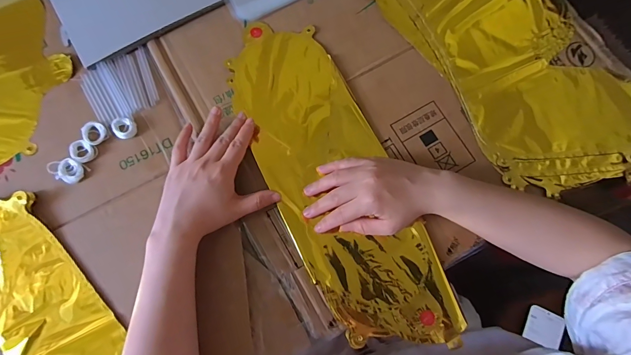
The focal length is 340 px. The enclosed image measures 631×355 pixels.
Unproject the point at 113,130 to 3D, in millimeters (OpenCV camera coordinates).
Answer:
(-240, -56, 411)

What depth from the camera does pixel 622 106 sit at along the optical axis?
1.400 ft

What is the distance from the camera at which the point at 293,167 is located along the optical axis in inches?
15.71

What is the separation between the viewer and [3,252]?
14.81 inches

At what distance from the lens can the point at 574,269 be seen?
0.357 metres

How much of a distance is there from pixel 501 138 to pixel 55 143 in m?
0.533

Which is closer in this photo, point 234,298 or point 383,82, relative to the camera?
point 234,298

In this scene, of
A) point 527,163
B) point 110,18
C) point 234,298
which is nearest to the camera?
point 234,298

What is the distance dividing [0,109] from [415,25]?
0.526 m

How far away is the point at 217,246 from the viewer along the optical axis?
382mm

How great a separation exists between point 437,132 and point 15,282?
501 millimetres

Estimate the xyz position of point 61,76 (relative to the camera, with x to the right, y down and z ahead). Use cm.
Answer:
(-32.1, -12.8, 44.1)

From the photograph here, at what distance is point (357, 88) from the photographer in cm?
43.0

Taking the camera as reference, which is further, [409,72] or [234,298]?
[409,72]

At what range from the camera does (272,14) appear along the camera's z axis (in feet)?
1.502

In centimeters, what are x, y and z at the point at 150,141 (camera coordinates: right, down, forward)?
(-19.8, -4.2, 41.3)

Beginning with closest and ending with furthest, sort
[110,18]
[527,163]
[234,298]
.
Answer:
1. [234,298]
2. [527,163]
3. [110,18]

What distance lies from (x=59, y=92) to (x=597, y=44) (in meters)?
0.698

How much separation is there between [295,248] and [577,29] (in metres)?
0.476

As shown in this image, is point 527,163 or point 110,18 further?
point 110,18

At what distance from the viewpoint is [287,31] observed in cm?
45.0

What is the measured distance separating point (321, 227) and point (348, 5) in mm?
307

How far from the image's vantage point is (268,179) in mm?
394
